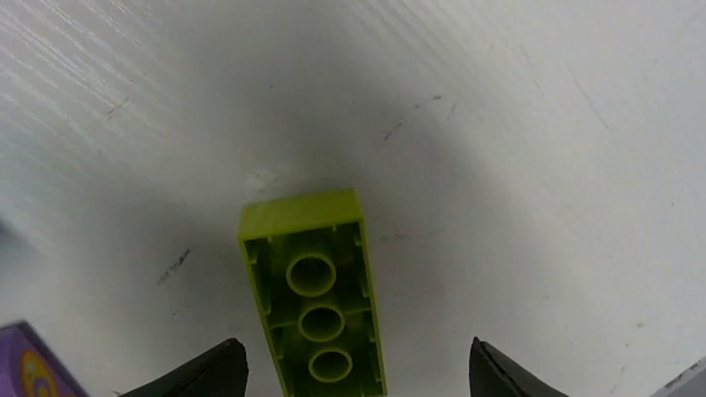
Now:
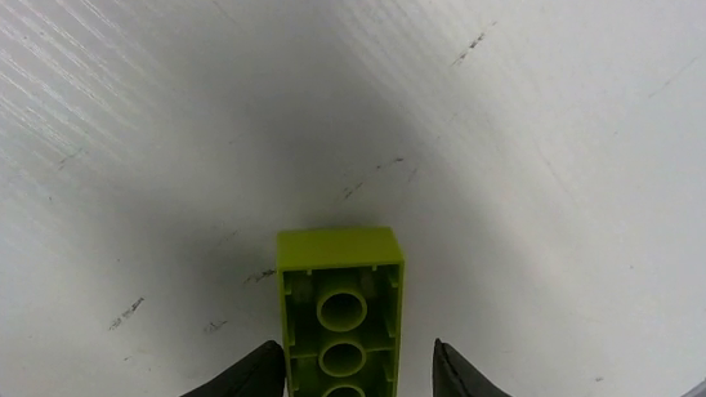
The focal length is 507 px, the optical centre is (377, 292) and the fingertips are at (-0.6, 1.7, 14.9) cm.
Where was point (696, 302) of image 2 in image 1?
out of view
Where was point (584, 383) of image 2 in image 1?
[624, 330]
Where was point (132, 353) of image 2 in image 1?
[179, 308]
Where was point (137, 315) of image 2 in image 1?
[182, 268]
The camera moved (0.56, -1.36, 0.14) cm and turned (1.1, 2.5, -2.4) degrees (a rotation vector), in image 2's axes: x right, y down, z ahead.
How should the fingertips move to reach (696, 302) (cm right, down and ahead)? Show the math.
Match in image 1: out of view, so can't triangulate
Depth ≈ 18.5 cm
Right of the camera ≈ 11.8 cm
Down from the camera ≈ 0.4 cm
Offset = (right, down, depth) - fingertips = (11.8, 0.4, 18.5) - (-0.6, 1.7, 14.9) = (12.4, -1.3, 3.6) cm
Between the fingers? no
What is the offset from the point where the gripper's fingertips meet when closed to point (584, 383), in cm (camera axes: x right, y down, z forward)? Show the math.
Match in image 1: (624, 330)
Lens distortion: small
Corrected for the turn = (624, 330) rotated by (-1.1, -2.5, 2.4) degrees = (596, 349)
Disparity in y = 349 - 383 = -34 px
Pixels from centre = 349 - 292 = 57 px
Depth = (focal length × move down - pixels from centre × move ahead) / disparity = (507 × (-1.36) - 57 × 0.14) / (-34) = (-689.52 - 7.98) / (-34) = -697.5 / (-34) = 20.5 cm
Right of the camera = (x - centre x) × depth / focal length = (584 - 377) × 20.5 / 507 = 8.4 cm
Down from the camera = (y - centre y) × depth / focal length = (383 - 292) × 20.5 / 507 = 3.7 cm
Offset = (right, down, depth) - fingertips = (8.4, 3.7, 20.5) - (-0.6, 1.7, 14.9) = (9.0, 2.0, 5.6) cm
Between the fingers? no
